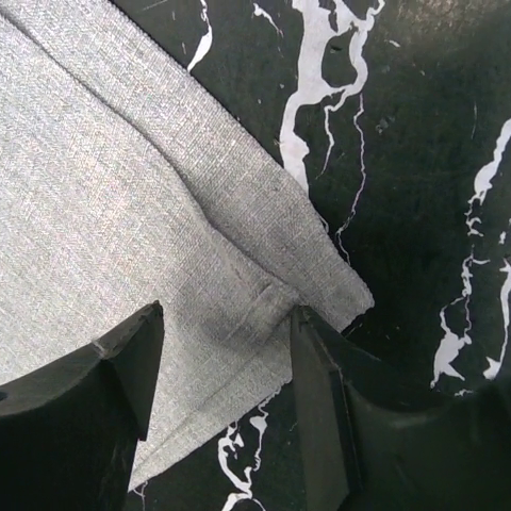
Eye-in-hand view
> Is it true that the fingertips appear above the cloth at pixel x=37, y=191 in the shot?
No.
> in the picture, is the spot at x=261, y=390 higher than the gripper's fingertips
No.
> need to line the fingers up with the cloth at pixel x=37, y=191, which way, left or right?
My answer: left.
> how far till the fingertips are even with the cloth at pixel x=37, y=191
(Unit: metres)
0.059 metres or so.
